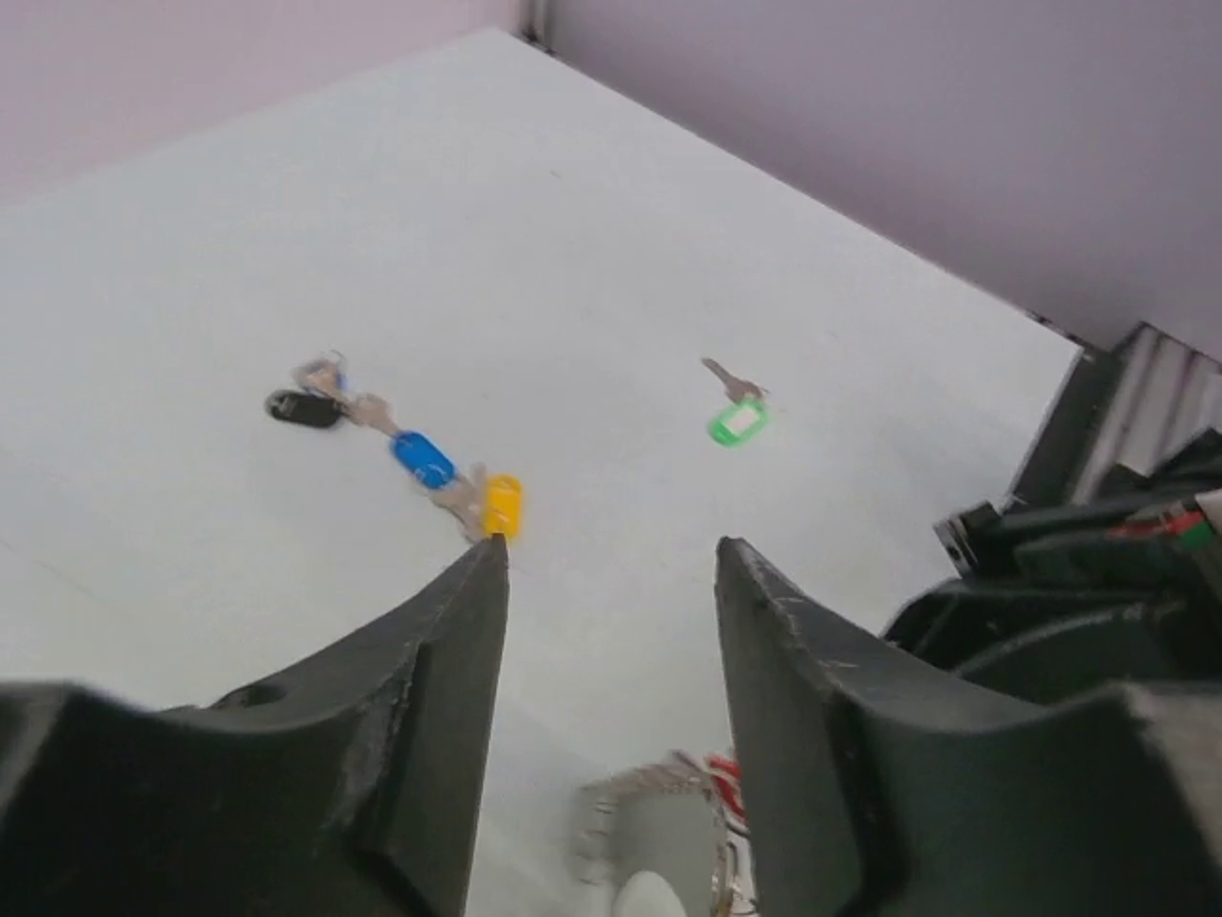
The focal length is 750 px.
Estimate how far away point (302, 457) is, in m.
0.453
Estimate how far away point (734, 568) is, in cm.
12.9
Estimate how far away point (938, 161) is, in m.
0.704
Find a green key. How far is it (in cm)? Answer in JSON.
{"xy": [736, 421], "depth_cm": 52.9}
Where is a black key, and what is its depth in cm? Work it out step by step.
Location: (296, 407)
Edges: (266, 400), (342, 417)
Size in pixels = sqrt((342 - 266)^2 + (417 - 400)^2) = 78 px
Real size: about 5.0 cm
Depth = focal length * real size / size in pixels = 750 * 5.0 / 78 = 48.1 cm
